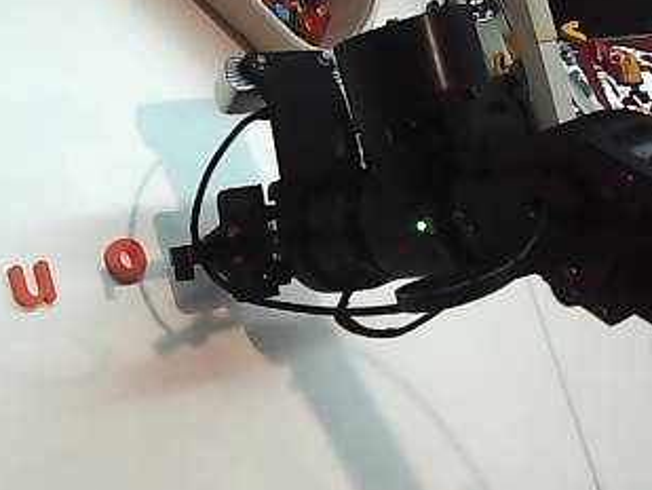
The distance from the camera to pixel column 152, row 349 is 0.537 metres.
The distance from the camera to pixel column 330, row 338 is 0.613 metres.
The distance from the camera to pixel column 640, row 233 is 0.350 metres.
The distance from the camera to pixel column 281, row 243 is 0.486 metres.
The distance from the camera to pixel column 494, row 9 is 0.795 metres.
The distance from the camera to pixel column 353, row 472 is 0.589 metres.
